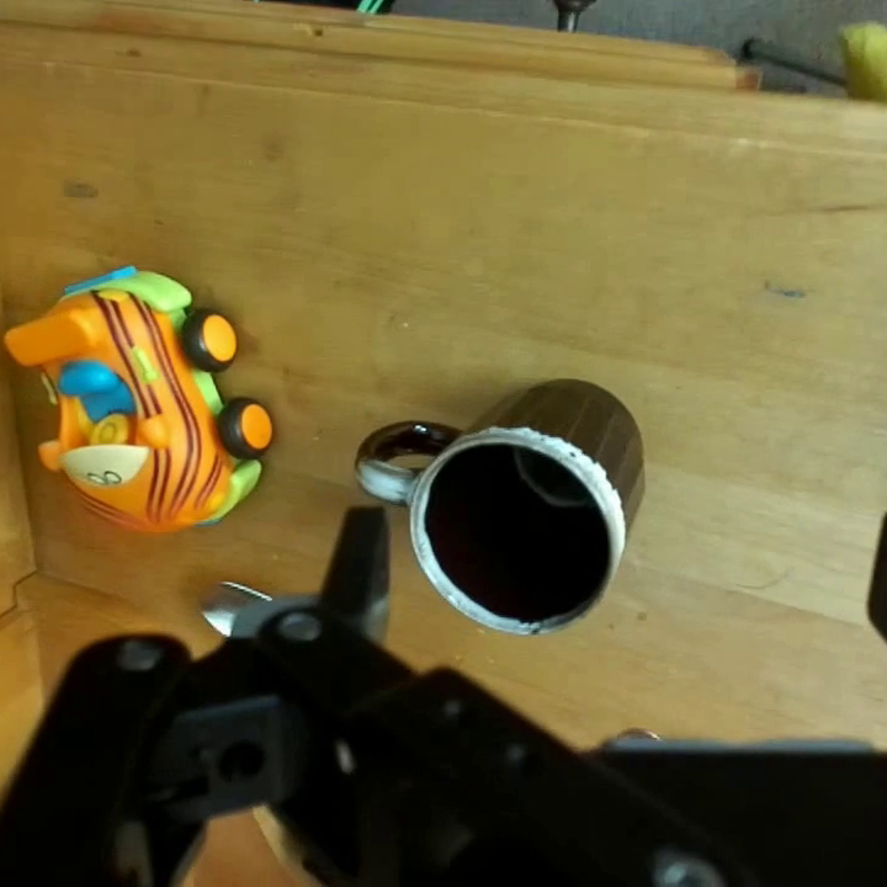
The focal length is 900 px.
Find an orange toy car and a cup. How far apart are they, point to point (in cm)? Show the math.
Orange toy car: at (157, 447), depth ≈ 38.9 cm
Cup: at (524, 494), depth ≈ 37.7 cm
Difference across the image ≈ 15.8 cm
Depth difference = 38.9 - 37.7 = 1.2 cm
Straight-line distance = √(difference across the image² + depth difference²) = √(15.8² + 1.2²) = 15.8 cm
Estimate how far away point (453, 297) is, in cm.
37.5
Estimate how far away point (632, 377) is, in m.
0.360
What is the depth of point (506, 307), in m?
0.368
